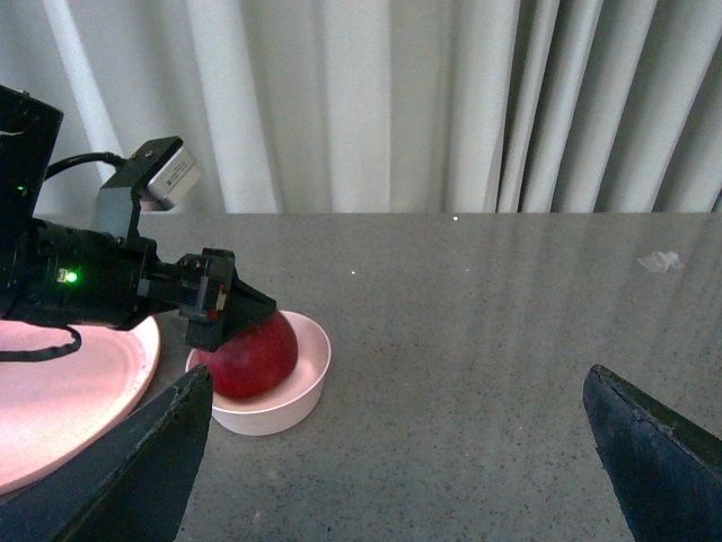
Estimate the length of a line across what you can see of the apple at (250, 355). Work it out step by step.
True size ≈ 5.2 cm
Edges: (239, 333), (268, 390)
Size in the image = √((268 − 239)² + (390 − 333)²) = 64 px
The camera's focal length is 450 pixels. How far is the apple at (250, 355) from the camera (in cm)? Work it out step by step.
Depth = focal length × true size ÷ size in the image = 450 × 5.2 ÷ 64 = 36.6 cm
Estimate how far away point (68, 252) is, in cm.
24.1
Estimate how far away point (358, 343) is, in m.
0.452
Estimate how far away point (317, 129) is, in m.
0.657
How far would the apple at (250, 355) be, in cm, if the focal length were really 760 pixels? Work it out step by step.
Depth = focal length × true size ÷ size in the image = 760 × 5.2 ÷ 64 = 61.8 cm
